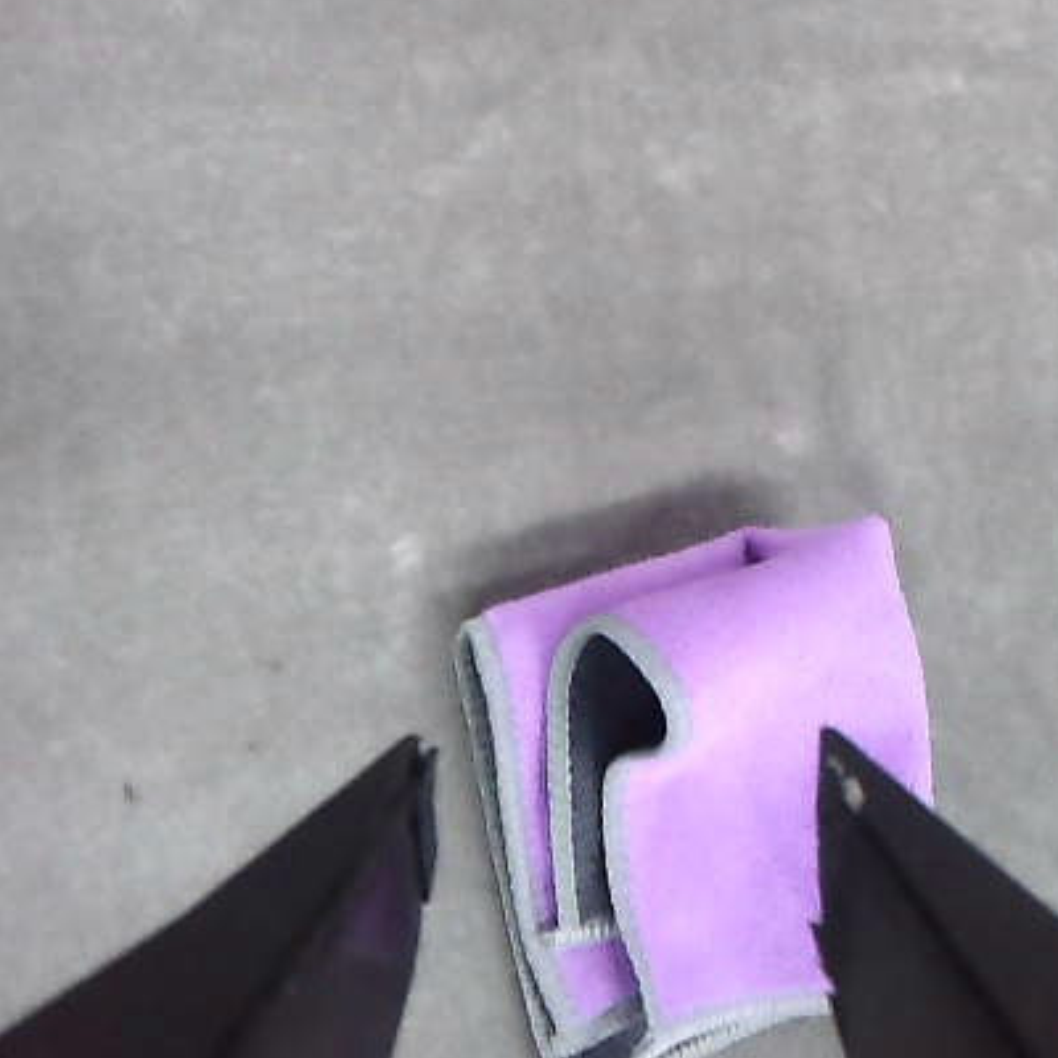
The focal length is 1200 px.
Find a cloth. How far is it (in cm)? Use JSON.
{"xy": [596, 659], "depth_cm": 29.7}
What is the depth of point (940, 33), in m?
0.426
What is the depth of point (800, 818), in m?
0.331
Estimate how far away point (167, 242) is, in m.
0.308
